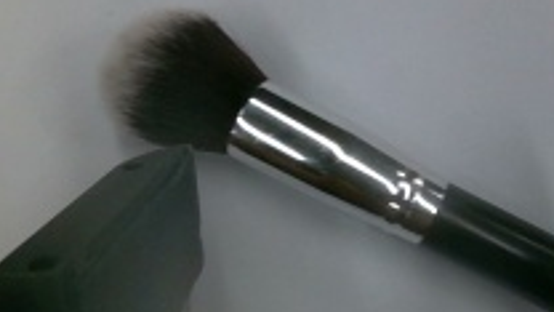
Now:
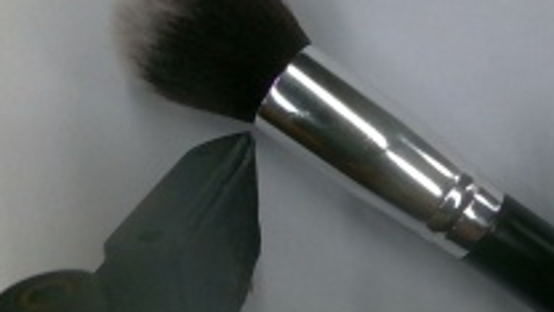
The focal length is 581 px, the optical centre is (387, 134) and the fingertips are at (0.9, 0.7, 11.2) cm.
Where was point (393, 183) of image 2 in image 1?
[350, 186]
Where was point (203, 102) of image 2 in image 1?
[182, 138]
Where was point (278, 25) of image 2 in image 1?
[238, 66]
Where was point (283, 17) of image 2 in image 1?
[242, 60]
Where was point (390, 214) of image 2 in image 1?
[352, 214]
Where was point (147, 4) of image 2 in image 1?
[127, 62]
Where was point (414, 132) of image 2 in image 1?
[365, 141]
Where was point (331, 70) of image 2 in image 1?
[287, 99]
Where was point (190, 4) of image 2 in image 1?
[163, 57]
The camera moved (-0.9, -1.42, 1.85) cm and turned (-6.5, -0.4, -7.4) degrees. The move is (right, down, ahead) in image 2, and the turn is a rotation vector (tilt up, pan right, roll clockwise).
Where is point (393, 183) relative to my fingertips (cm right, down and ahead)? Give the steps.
In image 1: (350, 186)
Lens distortion: small
With the camera's turn undone = (350, 186) rotated by (6.5, 0.4, 7.4) degrees = (352, 115)
Shift in y = 115 - 183 = -68 px
Pixels from centre = 115 - 134 = -19 px
Depth = (focal length * move down - pixels from centre * move ahead) / shift = (581 * (-1.42) - (-19) * 1.85) / (-68) = (-825.02 - (-35.15)) / (-68) = -789.87 / (-68) = 11.6 cm
Right of the camera = (x - centre x) * depth / focal length = (393 - 387) * 11.6 / 581 = 0.1 cm
Down from the camera = (y - centre y) * depth / focal length = (183 - 134) * 11.6 / 581 = 1.0 cm
From the fingertips = (right, down, depth) - fingertips = (0.1, 1.0, 11.6) - (0.9, 0.7, 11.2) = (-0.8, 0.3, 0.4) cm
Would closing now pinch that exact spot? yes
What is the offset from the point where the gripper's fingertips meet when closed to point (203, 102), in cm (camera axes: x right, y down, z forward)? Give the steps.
In image 1: (182, 138)
Lens distortion: small
With the camera's turn undone = (182, 138) rotated by (6.5, 0.4, 7.4) degrees = (190, 46)
Shift in y = 46 - 102 = -56 px
Pixels from centre = 46 - 134 = -88 px
Depth = (focal length * move down - pixels from centre * move ahead) / shift = (581 * (-1.42) - (-88) * 1.85) / (-56) = (-825.02 - (-162.8)) / (-56) = -662.22 / (-56) = 11.8 cm
Right of the camera = (x - centre x) * depth / focal length = (203 - 387) * 11.8 / 581 = -3.7 cm
Down from the camera = (y - centre y) * depth / focal length = (102 - 134) * 11.8 / 581 = -0.6 cm
From the fingertips = (right, down, depth) - fingertips = (-3.7, -0.6, 11.8) - (0.9, 0.7, 11.2) = (-4.6, -1.3, 0.6) cm
Would closing now pinch that exact spot? maybe
